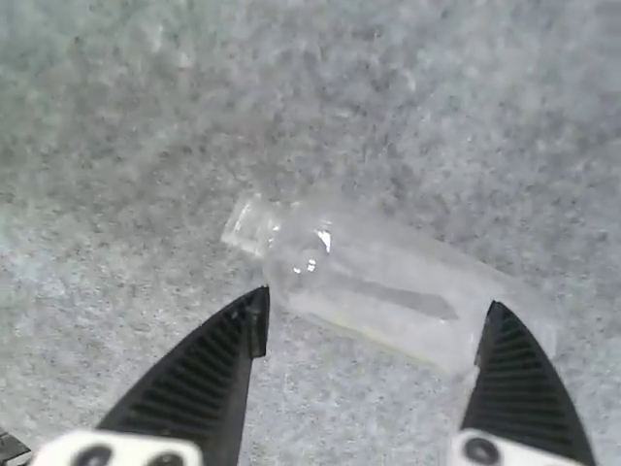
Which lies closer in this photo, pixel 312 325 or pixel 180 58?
pixel 180 58

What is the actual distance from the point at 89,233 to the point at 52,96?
0.05 metres

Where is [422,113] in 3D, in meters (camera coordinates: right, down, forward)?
(0.034, -0.040, 0.145)

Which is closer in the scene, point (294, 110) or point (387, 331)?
point (294, 110)

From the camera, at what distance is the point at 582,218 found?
164 millimetres

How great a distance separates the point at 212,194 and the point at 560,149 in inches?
4.80

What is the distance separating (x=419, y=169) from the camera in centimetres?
15.3

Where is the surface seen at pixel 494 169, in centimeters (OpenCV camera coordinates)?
(6.2, -2.3, 15.4)

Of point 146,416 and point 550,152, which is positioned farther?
point 550,152

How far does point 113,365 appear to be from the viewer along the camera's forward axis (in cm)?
18.6

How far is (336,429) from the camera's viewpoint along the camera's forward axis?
21.0 centimetres

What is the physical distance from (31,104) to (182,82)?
0.05 metres

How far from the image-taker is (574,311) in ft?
0.60

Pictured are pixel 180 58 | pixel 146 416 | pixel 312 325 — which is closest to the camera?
pixel 146 416

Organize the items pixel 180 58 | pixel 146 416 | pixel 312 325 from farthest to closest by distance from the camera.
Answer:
pixel 312 325
pixel 180 58
pixel 146 416

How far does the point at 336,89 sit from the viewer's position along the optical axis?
140 mm

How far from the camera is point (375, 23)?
13.2 centimetres

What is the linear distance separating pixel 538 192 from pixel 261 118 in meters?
0.10

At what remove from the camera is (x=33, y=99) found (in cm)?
13.8

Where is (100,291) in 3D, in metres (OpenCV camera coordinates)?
(-0.084, 0.022, 0.170)

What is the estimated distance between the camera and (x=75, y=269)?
6.51 inches

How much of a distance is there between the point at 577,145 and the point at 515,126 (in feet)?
0.08

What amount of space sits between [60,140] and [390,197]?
11.3 cm
